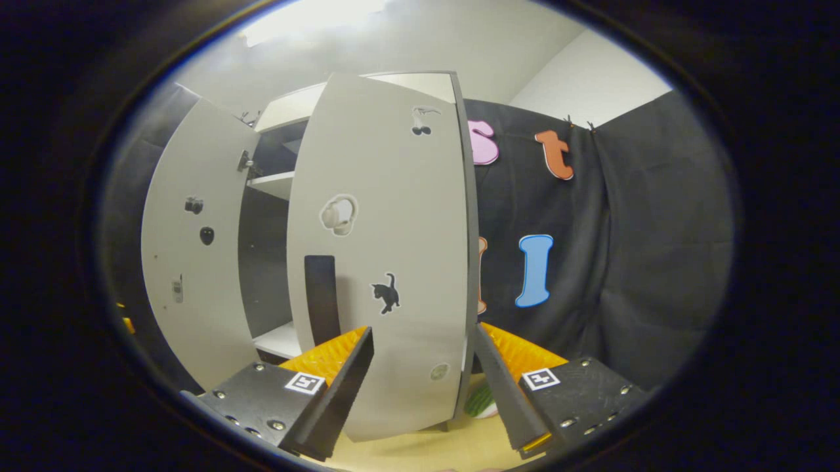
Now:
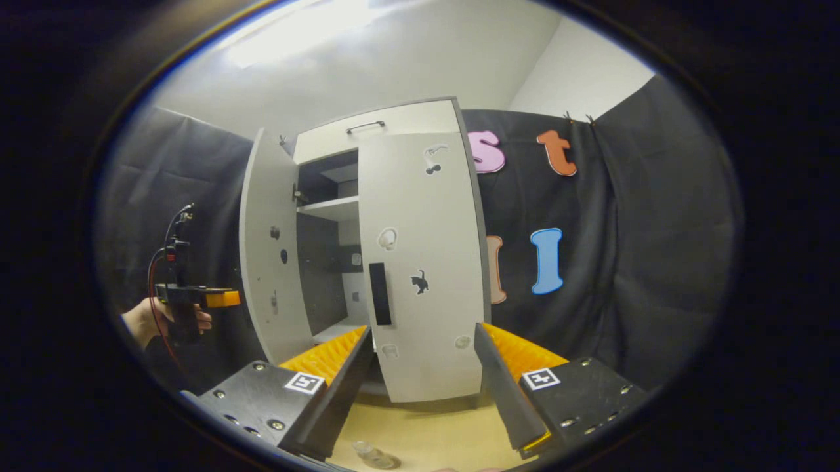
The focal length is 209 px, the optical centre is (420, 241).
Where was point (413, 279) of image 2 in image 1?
[376, 287]
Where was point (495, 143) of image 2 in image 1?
[489, 134]
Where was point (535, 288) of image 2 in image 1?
[519, 300]
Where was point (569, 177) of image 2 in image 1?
[566, 182]
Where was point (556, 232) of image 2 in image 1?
[547, 239]
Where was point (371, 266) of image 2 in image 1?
[311, 256]
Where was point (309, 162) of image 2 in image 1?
[271, 129]
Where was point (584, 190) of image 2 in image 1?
[579, 198]
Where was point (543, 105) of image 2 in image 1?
[545, 107]
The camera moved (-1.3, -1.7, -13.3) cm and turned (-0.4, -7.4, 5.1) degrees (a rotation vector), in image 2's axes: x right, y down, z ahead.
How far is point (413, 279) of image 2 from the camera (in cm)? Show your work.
Same point in image 1: (376, 287)
Lens distortion: small
With the camera's turn undone = (376, 287) rotated by (0.4, 7.4, -5.1) degrees = (408, 287)
Parallax in y = 287 − 279 = 8 px, too small to triangulate
Depth ≈ 44.2 cm
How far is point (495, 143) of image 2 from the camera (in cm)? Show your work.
Same point in image 1: (489, 134)
Lens distortion: too large to triangulate
Depth ≈ 80.7 cm
